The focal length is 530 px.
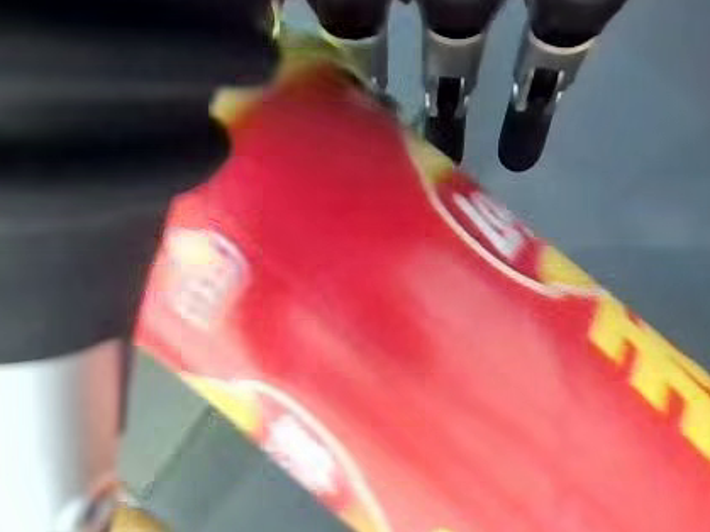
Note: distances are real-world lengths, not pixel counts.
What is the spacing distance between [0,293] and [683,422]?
92 millimetres

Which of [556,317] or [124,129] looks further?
[556,317]

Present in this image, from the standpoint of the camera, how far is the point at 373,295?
81mm

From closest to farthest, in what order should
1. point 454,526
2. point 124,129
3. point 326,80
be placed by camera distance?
point 124,129 → point 454,526 → point 326,80

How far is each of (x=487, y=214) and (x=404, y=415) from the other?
0.127ft

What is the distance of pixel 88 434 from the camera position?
64 millimetres

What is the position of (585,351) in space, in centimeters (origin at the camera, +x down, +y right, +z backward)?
(1.4, 3.7, -8.3)

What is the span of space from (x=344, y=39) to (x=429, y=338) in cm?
6.7

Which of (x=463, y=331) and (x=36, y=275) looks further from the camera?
(x=463, y=331)

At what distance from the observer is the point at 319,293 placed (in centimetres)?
8.2

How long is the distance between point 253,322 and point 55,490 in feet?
0.102

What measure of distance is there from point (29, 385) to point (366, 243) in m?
0.046

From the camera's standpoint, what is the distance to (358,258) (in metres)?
0.083

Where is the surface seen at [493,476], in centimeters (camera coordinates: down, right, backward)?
(3.0, 2.0, -7.6)

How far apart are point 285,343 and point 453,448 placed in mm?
29

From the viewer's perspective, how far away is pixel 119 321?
6.2cm

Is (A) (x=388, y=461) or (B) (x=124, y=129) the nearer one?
(B) (x=124, y=129)

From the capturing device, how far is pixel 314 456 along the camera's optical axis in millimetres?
80

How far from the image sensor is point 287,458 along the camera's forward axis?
8.1cm

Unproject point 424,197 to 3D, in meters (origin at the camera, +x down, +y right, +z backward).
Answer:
(-0.012, 0.012, -0.090)

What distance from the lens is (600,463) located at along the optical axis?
7.6cm

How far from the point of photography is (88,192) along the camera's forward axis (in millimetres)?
48

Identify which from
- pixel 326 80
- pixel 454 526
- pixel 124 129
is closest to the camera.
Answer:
pixel 124 129
